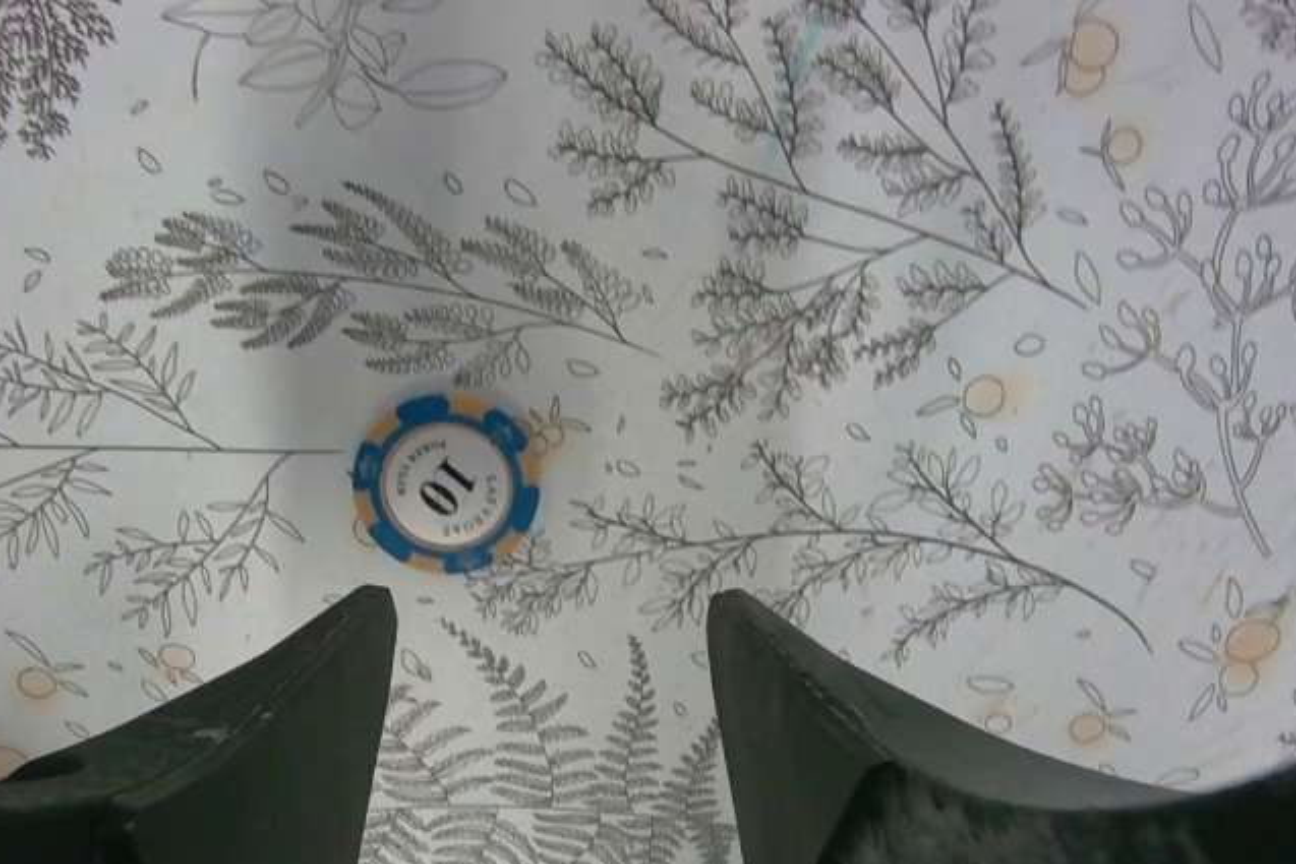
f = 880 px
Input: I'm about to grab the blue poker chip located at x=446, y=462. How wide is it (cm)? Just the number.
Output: 3.9
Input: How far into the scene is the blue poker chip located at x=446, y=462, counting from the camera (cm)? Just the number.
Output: 18.6
